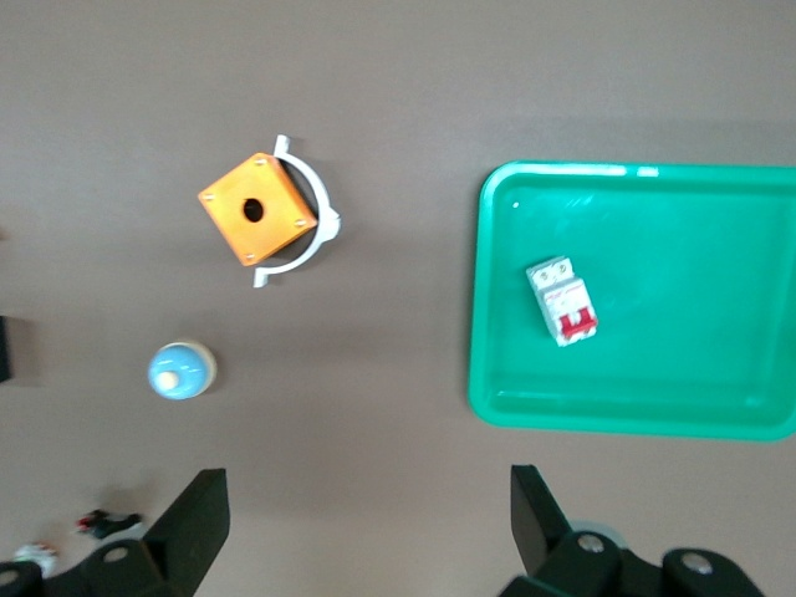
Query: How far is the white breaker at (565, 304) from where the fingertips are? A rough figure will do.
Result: I'd put it at 31 centimetres.
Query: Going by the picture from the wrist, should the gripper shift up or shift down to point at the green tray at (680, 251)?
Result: In the picture, up.
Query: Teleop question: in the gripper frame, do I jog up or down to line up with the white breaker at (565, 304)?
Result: You'd move up.
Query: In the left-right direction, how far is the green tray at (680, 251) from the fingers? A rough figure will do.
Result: 29 centimetres right, roughly.
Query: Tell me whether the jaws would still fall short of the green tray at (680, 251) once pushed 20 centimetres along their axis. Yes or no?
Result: yes
